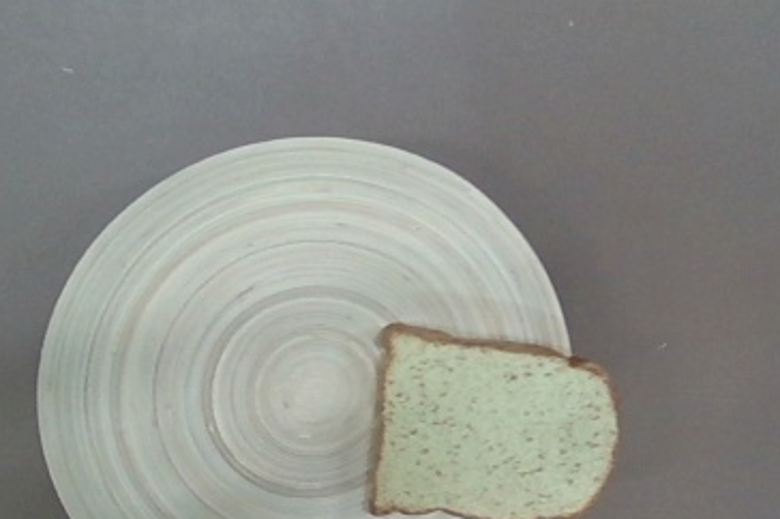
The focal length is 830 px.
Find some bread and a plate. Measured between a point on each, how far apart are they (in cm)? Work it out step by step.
Bread: at (496, 427), depth ≈ 48.7 cm
Plate: at (223, 395), depth ≈ 48.3 cm
Offset in the image plane ≈ 16.0 cm
Depth offset = 48.7 - 48.3 = 0.4 cm
Distance = √(offset in the image plane² + depth offset²) = √(16.0² + 0.4²) = 16.0 cm
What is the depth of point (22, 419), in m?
0.469
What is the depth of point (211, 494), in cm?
49.1
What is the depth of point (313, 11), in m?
0.453
